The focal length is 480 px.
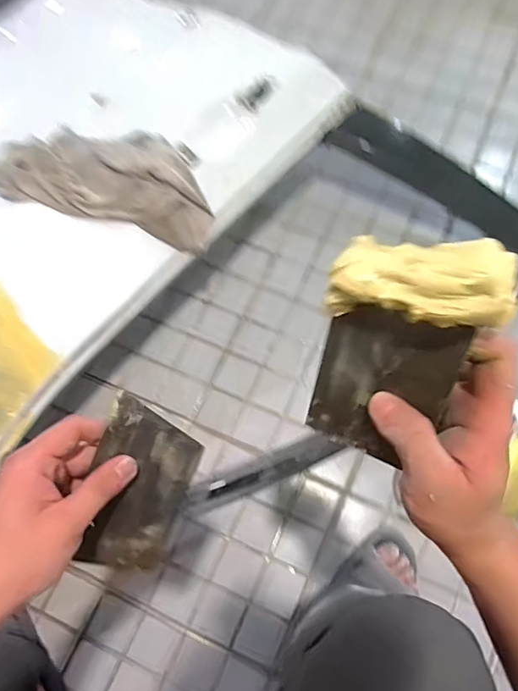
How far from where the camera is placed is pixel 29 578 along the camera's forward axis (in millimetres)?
291

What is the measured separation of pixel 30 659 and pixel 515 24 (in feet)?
5.77

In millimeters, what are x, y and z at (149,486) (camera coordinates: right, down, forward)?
(-83, 108, 362)

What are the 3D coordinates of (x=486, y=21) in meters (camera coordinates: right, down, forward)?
(0.596, -0.843, 1.314)

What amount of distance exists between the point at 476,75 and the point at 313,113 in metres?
0.58

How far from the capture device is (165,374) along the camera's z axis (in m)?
0.96

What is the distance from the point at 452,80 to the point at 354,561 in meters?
1.16

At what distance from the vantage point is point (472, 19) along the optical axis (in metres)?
1.32

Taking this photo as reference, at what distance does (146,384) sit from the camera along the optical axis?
954mm

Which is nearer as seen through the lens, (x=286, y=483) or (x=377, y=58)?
(x=286, y=483)

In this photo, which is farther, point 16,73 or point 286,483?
point 16,73

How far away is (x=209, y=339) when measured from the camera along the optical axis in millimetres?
988

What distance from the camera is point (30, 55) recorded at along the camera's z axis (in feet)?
4.36

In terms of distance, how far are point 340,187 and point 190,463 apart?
2.941 feet

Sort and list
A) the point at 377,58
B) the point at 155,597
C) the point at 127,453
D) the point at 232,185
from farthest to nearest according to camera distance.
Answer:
the point at 377,58
the point at 232,185
the point at 155,597
the point at 127,453

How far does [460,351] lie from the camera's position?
23.9 cm

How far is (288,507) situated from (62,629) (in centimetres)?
43.3

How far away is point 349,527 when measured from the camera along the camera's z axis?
2.708 feet

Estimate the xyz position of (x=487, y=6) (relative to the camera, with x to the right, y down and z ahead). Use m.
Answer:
(0.609, -0.898, 1.340)

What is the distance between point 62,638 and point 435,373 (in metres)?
0.83

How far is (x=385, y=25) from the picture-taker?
1327 millimetres

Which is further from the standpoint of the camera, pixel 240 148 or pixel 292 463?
pixel 240 148

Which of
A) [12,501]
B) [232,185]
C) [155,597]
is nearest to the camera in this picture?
[12,501]
